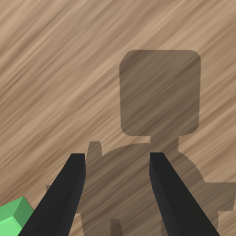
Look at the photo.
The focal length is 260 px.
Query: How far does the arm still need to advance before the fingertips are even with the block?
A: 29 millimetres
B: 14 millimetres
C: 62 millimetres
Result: A
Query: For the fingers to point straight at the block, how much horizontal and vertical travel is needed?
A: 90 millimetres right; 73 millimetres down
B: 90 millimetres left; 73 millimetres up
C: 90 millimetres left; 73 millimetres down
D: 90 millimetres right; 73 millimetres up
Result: C
